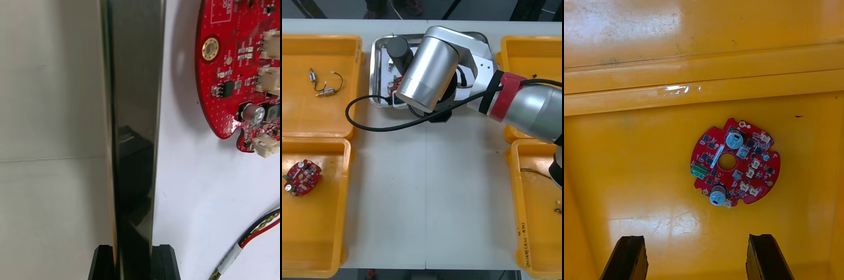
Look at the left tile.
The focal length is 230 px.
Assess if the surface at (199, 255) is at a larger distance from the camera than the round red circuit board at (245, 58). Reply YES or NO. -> YES
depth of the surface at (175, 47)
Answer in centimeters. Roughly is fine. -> 10cm
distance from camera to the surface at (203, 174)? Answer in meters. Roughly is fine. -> 0.14m
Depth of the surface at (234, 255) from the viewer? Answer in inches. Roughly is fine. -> 7in
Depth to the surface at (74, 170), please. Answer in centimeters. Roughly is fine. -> 12cm
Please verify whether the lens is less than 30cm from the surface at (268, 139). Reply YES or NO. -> YES
